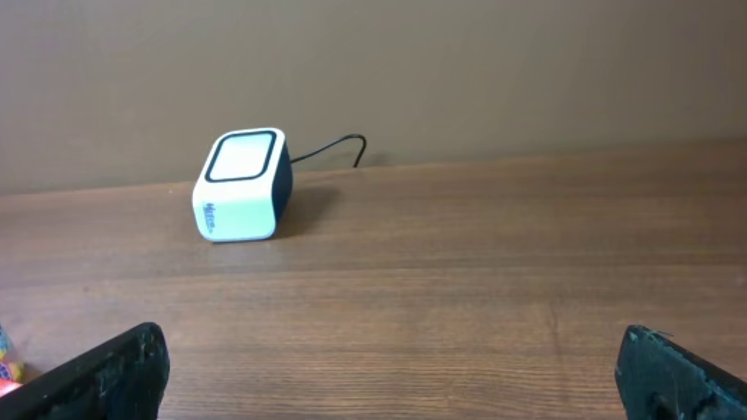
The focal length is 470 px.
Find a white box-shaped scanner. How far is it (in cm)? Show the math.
Pixel: (242, 192)
Edge pixels: (196, 184), (291, 184)
Size in pixels = 291 - 196 = 95 px
True size ≈ 10.1 cm
Distance = focal length × true size / size in pixels = 470 × 10.1 / 95 = 50.0 cm
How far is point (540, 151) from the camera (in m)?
0.631
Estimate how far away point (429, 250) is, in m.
0.448
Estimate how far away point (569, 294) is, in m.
0.371
